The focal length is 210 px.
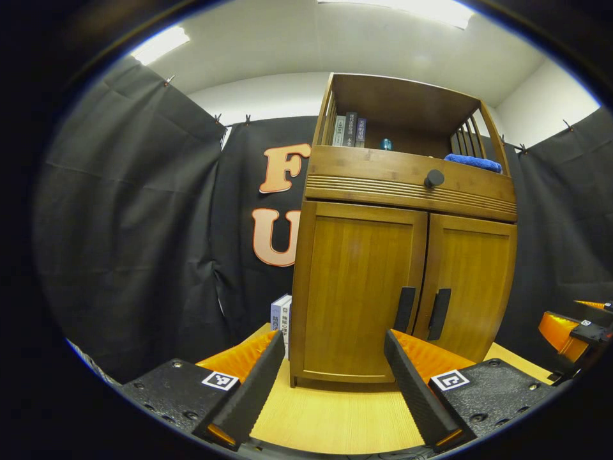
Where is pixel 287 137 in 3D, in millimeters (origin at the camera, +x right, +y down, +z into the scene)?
(-77, -358, 639)

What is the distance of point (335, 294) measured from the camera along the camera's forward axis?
0.222m

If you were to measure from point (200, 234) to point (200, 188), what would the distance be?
0.182 m

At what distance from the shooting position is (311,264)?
0.226 meters

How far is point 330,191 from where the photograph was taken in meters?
0.226

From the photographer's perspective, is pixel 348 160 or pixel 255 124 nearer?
pixel 348 160

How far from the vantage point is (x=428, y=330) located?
194mm

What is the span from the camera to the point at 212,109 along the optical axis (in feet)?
3.371

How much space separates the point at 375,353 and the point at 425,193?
0.788ft

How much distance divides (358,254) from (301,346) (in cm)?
15.6

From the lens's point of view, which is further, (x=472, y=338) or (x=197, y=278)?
(x=197, y=278)

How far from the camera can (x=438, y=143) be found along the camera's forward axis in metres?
0.396

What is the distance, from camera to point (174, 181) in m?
0.531

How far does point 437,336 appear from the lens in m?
0.181

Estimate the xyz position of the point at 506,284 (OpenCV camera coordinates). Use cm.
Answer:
(28.1, 9.1, 17.5)

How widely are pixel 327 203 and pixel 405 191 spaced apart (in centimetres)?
9.3

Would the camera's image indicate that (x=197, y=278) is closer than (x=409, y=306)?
No

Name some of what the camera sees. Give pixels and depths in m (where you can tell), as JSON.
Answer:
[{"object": "blue cloth", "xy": [472, 162]}, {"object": "round dark knob", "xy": [433, 178], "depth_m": 0.193}, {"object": "book", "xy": [280, 315], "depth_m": 0.351}]
